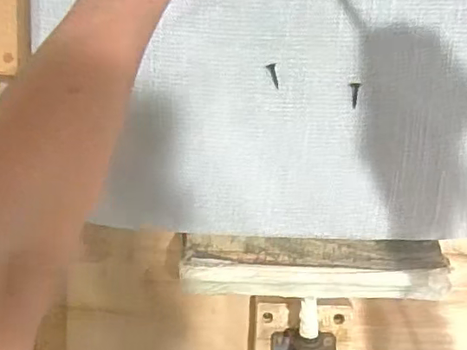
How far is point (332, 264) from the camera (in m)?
0.40
